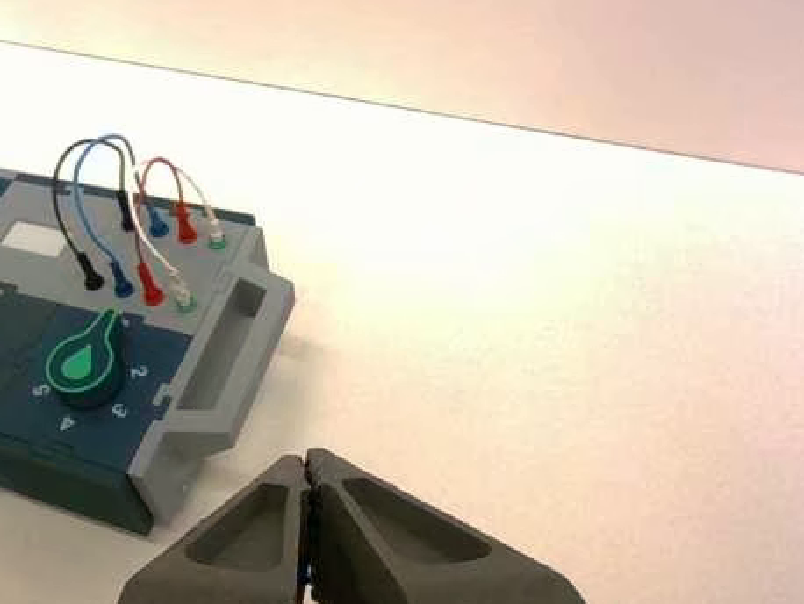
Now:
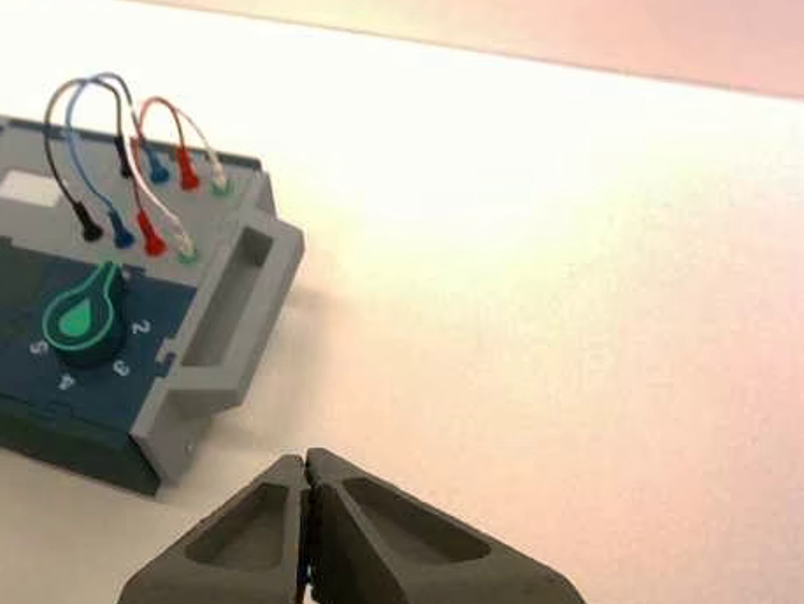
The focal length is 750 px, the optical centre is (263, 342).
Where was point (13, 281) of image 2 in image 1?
[17, 327]
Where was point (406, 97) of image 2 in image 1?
[393, 158]
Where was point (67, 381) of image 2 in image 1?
[67, 423]
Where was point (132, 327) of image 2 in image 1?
[131, 372]
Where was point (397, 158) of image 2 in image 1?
[385, 216]
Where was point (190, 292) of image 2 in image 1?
[186, 339]
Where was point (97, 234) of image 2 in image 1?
[99, 283]
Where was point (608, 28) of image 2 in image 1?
[582, 98]
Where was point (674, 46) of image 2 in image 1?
[644, 115]
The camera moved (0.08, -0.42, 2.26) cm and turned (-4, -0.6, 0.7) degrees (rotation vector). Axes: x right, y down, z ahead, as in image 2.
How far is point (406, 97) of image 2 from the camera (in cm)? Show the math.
Match in image 1: (393, 158)
Lens distortion: small
With the camera's turn undone = (393, 158) rotated by (4, 0.6, -0.7) degrees = (401, 99)
Parallax in x = 401 - 406 = -5 px, too small to triangulate
Depth by eye ≈ 64.2 cm
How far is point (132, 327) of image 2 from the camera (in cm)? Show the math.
Match in image 1: (131, 372)
Lens distortion: small
With the camera's turn undone = (131, 372) rotated by (4, 0.6, -0.7) degrees = (139, 321)
Parallax in x = 139 - 132 = 7 px, too small to triangulate
Depth by eye ≈ 44.2 cm
